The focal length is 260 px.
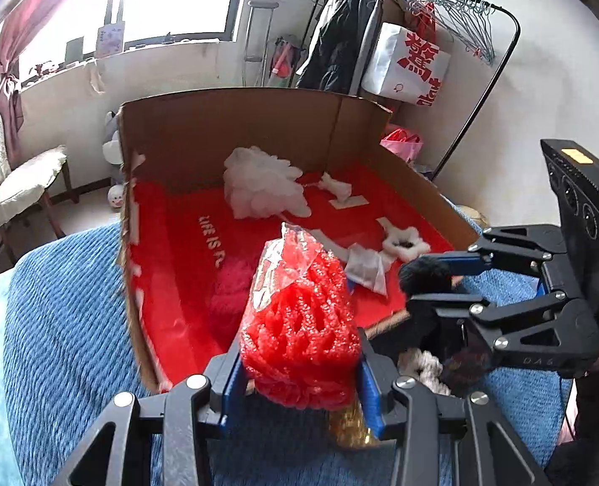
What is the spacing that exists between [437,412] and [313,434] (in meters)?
0.13

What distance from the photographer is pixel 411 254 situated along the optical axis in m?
0.29

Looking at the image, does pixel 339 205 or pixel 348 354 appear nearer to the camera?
pixel 348 354

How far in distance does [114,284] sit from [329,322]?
222 mm

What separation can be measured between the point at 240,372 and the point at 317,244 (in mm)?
65

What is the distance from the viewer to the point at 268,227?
297 mm

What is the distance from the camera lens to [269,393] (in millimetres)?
87

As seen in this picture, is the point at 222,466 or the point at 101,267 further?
the point at 101,267

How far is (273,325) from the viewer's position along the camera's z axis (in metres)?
0.09

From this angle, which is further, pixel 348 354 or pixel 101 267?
pixel 101 267

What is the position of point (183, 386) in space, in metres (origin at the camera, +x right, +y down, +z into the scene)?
(-0.039, 0.047, 0.070)

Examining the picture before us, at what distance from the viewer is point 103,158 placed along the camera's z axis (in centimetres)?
128.7

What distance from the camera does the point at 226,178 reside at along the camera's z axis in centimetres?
27.4

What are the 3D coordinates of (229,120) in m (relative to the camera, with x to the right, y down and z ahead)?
(-0.082, -0.147, 0.274)

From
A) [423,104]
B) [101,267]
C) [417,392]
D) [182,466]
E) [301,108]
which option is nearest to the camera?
[182,466]

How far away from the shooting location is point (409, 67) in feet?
2.46

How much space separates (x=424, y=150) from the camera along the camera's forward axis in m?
1.06

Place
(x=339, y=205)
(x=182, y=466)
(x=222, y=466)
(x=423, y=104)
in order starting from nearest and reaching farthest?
(x=182, y=466) < (x=222, y=466) < (x=339, y=205) < (x=423, y=104)

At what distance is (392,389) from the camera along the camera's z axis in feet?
0.23

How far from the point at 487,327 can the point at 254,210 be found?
0.24m

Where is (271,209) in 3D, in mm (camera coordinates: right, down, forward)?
(-31, -37, 286)

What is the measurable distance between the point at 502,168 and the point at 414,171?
2.634 feet

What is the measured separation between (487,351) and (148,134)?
13.72 inches
